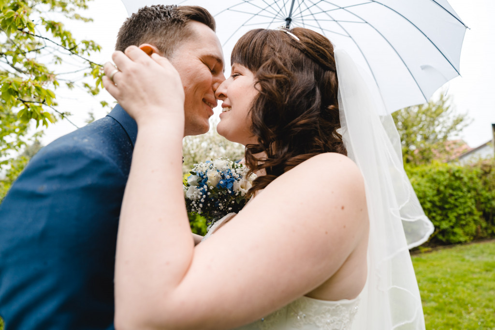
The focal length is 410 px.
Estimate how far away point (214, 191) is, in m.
0.952
